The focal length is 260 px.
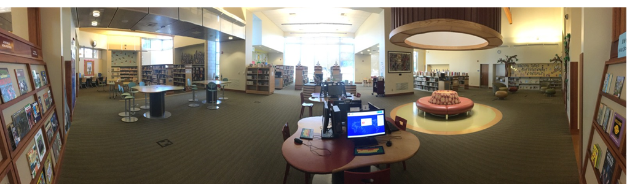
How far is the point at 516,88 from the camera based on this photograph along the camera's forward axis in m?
12.6

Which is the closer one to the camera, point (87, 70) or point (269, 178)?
point (269, 178)

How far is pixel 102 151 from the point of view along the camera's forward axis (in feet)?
12.3

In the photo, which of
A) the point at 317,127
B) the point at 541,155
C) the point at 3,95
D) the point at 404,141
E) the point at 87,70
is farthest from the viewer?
the point at 87,70

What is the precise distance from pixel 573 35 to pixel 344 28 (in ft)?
43.3

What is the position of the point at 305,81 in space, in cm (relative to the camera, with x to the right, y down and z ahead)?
(-62, -76, 1906)

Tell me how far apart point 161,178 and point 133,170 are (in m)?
0.50

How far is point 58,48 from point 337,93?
4.88m

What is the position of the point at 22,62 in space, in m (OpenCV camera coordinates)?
(-2.54, -0.25, 2.23)

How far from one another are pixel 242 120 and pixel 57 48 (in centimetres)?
341

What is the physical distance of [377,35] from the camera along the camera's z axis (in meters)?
12.7

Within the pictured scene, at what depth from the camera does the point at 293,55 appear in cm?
2112

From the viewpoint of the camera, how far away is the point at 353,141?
2.59 metres

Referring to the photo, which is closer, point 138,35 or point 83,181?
point 83,181

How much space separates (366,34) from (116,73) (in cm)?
1660

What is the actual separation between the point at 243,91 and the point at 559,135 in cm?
1080

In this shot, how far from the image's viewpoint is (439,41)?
580 centimetres

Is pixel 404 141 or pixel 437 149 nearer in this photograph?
pixel 404 141

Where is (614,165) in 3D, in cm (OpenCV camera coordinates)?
(192, 47, 163)

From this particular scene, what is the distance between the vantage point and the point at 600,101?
6.87ft

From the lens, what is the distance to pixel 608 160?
1749mm

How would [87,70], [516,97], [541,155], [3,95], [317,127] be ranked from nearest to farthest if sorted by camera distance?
[3,95], [317,127], [541,155], [516,97], [87,70]

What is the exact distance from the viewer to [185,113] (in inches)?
266
